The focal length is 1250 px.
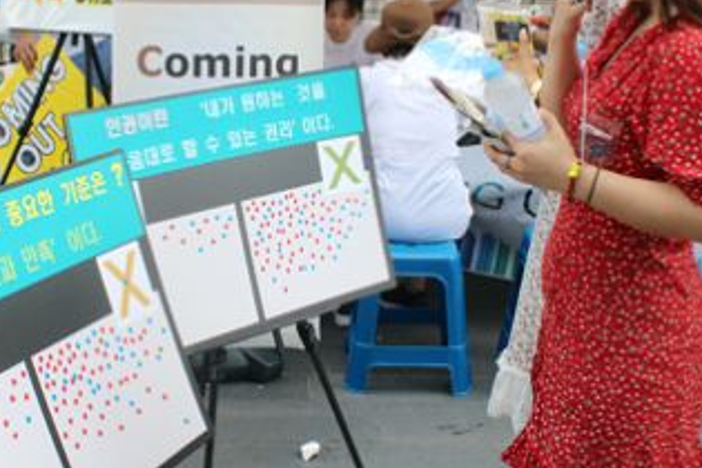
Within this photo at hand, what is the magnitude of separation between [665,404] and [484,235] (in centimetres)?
290

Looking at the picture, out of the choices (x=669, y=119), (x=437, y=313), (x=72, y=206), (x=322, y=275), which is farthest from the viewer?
(x=437, y=313)

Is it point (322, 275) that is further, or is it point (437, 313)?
point (437, 313)

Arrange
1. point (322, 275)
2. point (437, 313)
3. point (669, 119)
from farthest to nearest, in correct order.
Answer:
point (437, 313) → point (322, 275) → point (669, 119)

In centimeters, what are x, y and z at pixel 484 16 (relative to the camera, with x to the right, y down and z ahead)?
(37, -61, 348)

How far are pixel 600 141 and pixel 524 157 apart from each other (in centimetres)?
16

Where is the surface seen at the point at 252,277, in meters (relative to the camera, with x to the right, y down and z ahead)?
(-0.27, 0.12, 3.43)

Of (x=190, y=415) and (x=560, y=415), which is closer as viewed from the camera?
(x=560, y=415)

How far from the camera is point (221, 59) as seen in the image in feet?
13.7

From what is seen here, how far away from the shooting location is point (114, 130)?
3.22m

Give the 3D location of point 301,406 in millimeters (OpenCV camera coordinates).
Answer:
(-170, 592, 4321)

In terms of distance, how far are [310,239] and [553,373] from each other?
1.47 metres

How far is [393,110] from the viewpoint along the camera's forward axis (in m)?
4.40

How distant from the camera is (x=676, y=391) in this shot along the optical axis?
83.9 inches

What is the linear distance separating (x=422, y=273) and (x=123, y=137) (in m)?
1.51

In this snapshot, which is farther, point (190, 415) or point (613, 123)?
point (190, 415)

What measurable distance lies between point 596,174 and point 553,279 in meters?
0.26

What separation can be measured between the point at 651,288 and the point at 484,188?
2.92 metres

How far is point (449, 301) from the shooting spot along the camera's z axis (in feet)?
14.5

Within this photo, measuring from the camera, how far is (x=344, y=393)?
444 cm

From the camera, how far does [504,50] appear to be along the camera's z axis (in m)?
3.20

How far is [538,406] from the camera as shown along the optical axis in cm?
225

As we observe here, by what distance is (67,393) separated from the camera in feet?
7.74
